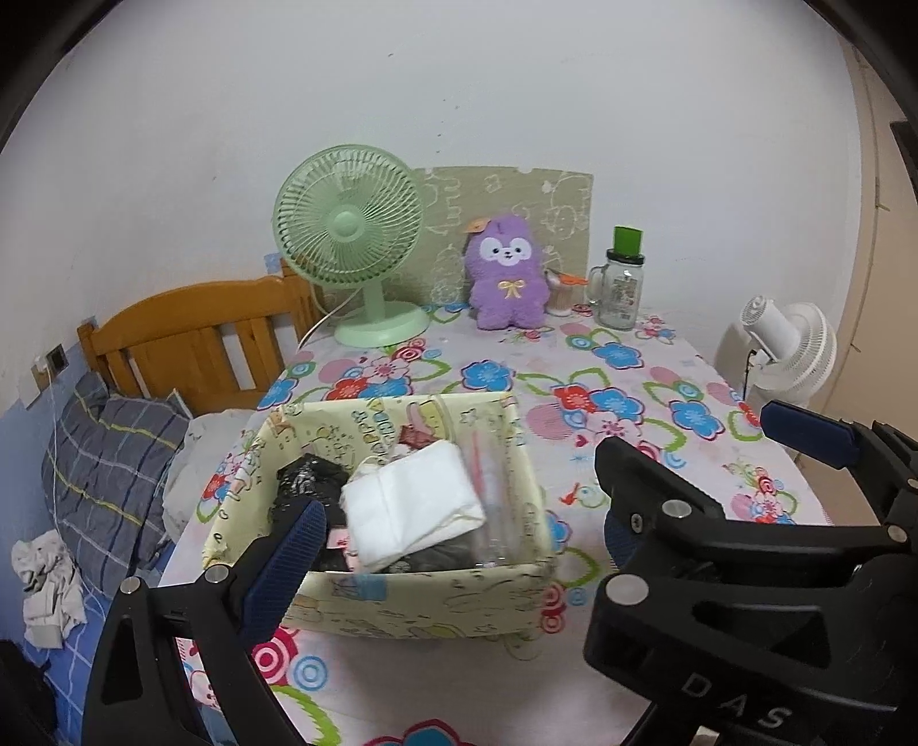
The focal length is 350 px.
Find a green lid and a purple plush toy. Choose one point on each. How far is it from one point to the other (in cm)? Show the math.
Green lid: at (627, 241), depth ≈ 51.4 cm
Purple plush toy: at (508, 275), depth ≈ 56.7 cm
Offset across the image ≈ 21.6 cm
Depth offset = 56.7 - 51.4 = 5.3 cm
Distance = √(offset across the image² + depth offset²) = √(21.6² + 5.3²) = 22.2 cm
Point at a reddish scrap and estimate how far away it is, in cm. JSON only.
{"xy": [418, 435], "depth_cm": 26.0}
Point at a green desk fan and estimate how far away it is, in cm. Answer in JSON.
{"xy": [350, 229], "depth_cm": 41.1}
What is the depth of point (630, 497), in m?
0.083
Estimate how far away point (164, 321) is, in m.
0.651
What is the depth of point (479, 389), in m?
0.451
